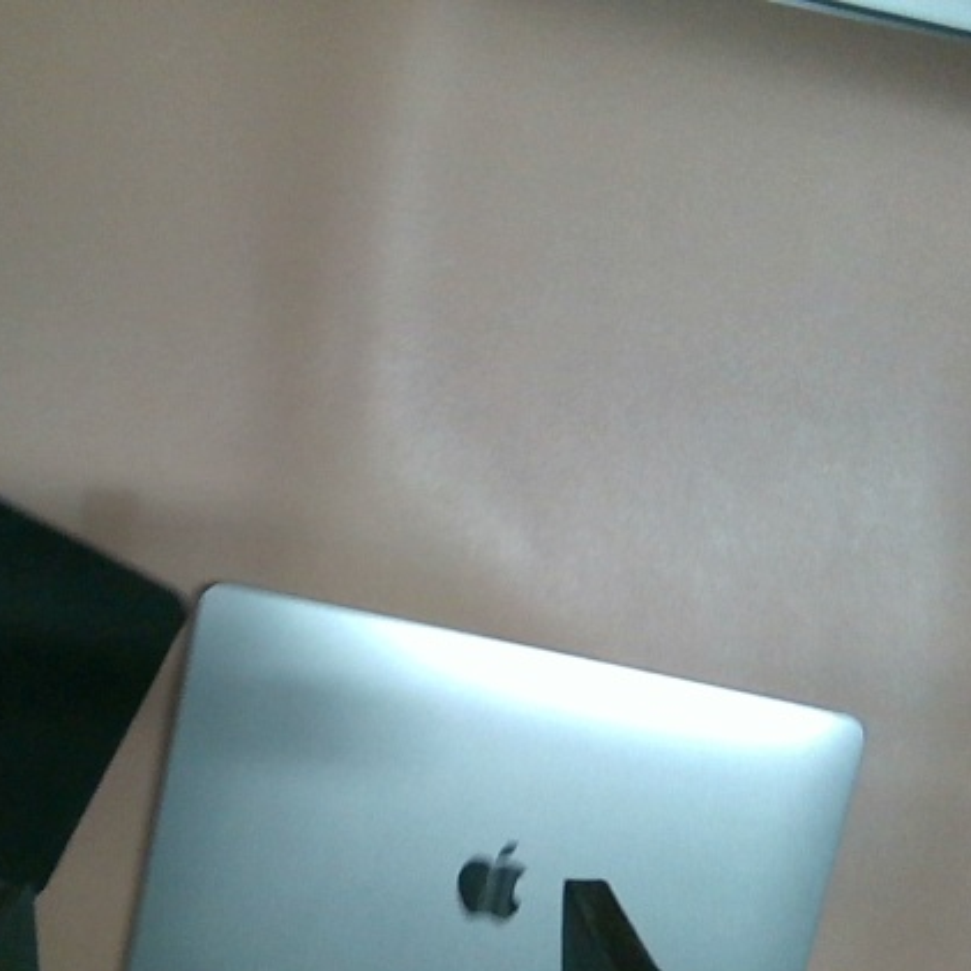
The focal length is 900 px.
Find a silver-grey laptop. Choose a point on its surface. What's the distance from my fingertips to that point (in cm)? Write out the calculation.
Where the fingertips would meet: at (304, 901), depth ≈ 16.4 cm
Silver-grey laptop: at (390, 789), depth ≈ 40.1 cm
Forward = object depth - fingertip depth = 40.1 - 16.4 = 23.7 cm
Right of the fingertips ≈ 2.4 cm
Down from the fingertips ≈ 3.9 cm
Straight-line distance = √(forward² + right² + down²) = √(23.7² + 2.4² + 3.9²) = 24.1 cm
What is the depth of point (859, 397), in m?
0.395
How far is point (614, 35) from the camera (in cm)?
38.5
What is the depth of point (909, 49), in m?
0.385
